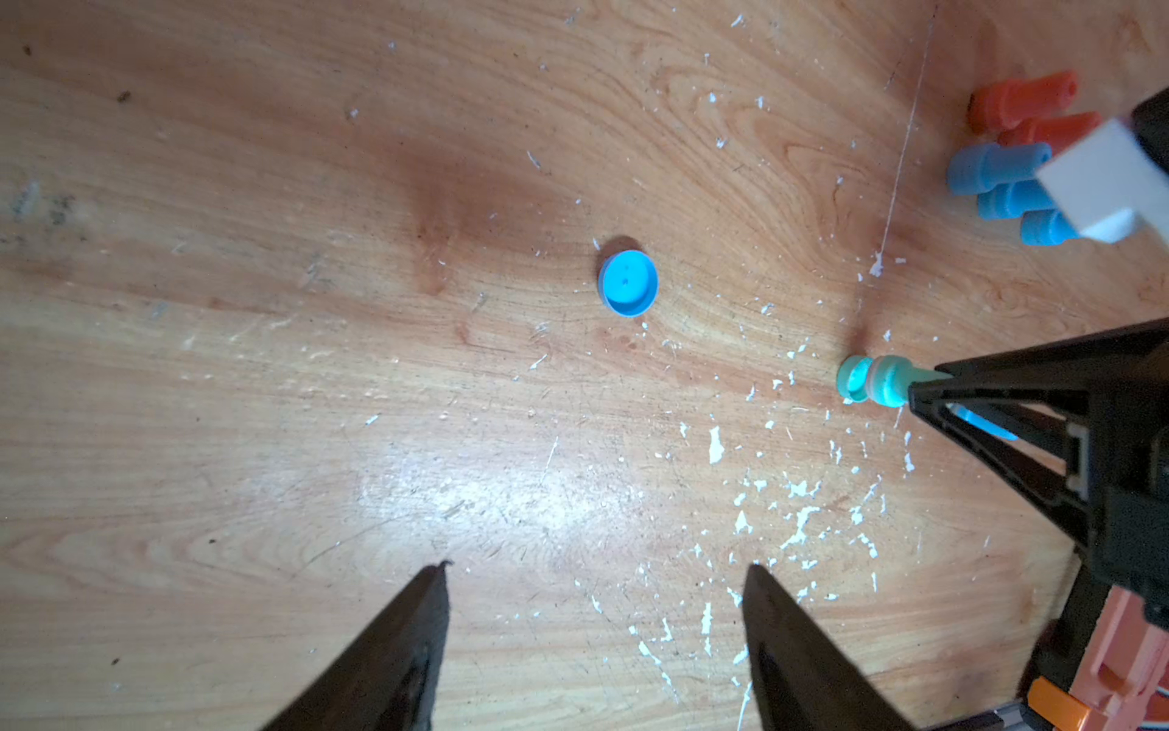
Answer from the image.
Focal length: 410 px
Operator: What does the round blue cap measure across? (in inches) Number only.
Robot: 1.1
